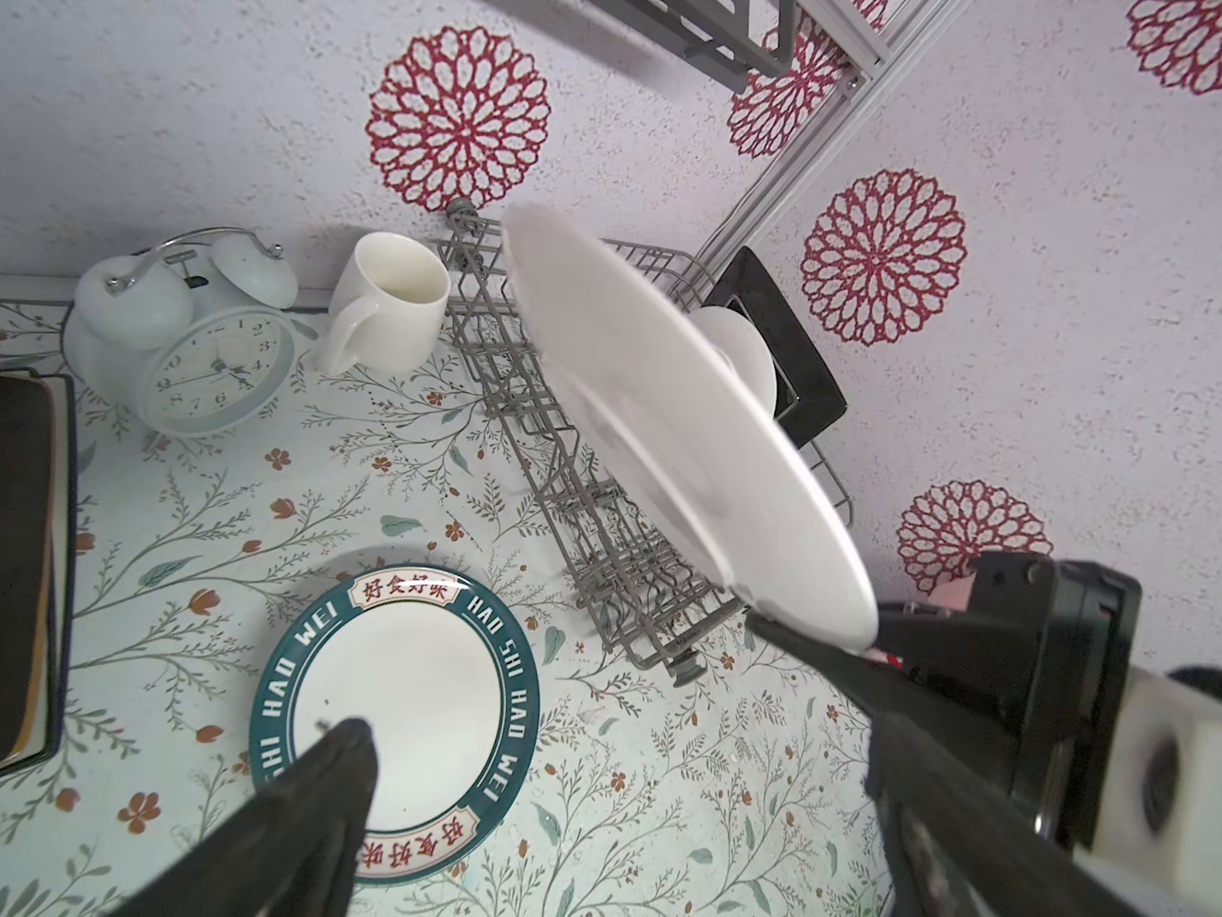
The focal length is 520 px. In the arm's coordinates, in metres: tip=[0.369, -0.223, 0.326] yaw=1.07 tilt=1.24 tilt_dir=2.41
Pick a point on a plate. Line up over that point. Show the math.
Plate: at (407, 651)
Spot straight below the gripper: (337, 860)
Gap right in the picture: about 0.005 m
Gap up in the picture: about 0.109 m
Picture right, in the arm's axes = (cos(yaw), sin(yaw)) = (cos(1.07), sin(1.07)) = (0.480, 0.877)
Picture up, in the arm's axes = (-sin(yaw), cos(yaw)) = (-0.877, 0.480)
Move = gap right * picture right + gap up * picture up = 0.005 * (0.480, 0.877) + 0.109 * (-0.877, 0.480) = (-0.093, 0.057) m
New position = tip + move = (0.369, -0.223) + (-0.093, 0.057) = (0.276, -0.166) m
Distance to move = sqrt((-0.093)^2 + 0.057^2) = 0.109 m
Lined up already (within 0.02 m)? 0.109 >= 0.02, so no
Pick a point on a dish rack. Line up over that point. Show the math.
Dish rack: at (655, 605)
Spot straight below the gripper: (337, 860)
Gap right in the picture: about 0.222 m
Gap up in the picture: about 0.198 m
Picture right, in the arm's axes = (cos(yaw), sin(yaw)) = (cos(1.07), sin(1.07)) = (0.480, 0.877)
Picture up, in the arm's axes = (-sin(yaw), cos(yaw)) = (-0.877, 0.480)
Move = gap right * picture right + gap up * picture up = 0.222 * (0.480, 0.877) + 0.198 * (-0.877, 0.480) = (-0.067, 0.290) m
New position = tip + move = (0.369, -0.223) + (-0.067, 0.290) = (0.302, 0.067) m
Distance to move = sqrt((-0.067)^2 + 0.290^2) = 0.298 m
Lined up already (within 0.02 m)? 0.298 >= 0.02, so no
